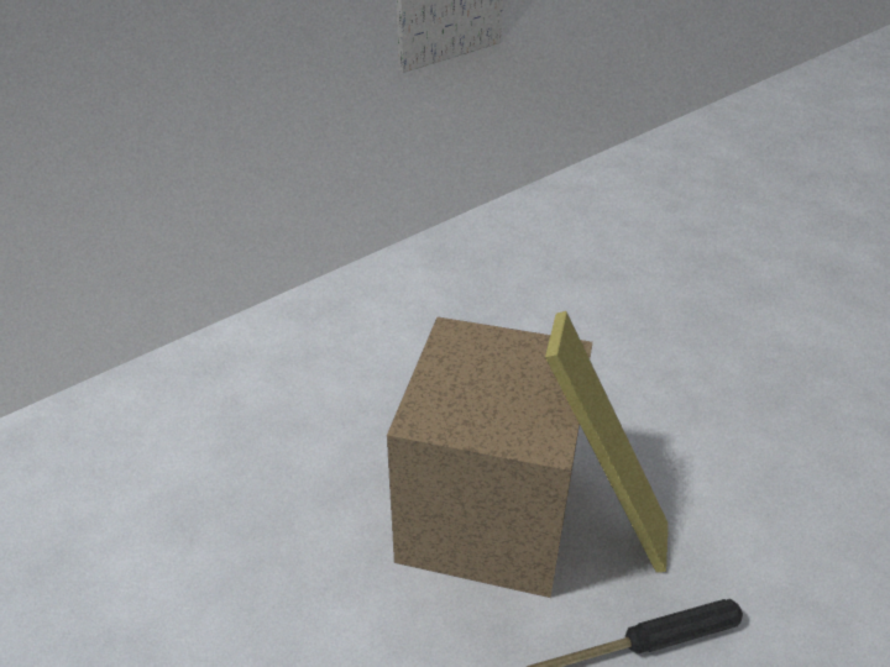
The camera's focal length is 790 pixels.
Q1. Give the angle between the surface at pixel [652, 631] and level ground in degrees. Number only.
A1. 10

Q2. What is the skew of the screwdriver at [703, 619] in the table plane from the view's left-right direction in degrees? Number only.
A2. 16

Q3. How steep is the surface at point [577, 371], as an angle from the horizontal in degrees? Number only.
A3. 62

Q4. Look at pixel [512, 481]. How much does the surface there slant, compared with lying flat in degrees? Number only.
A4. 90

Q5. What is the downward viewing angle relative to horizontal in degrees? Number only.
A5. 39

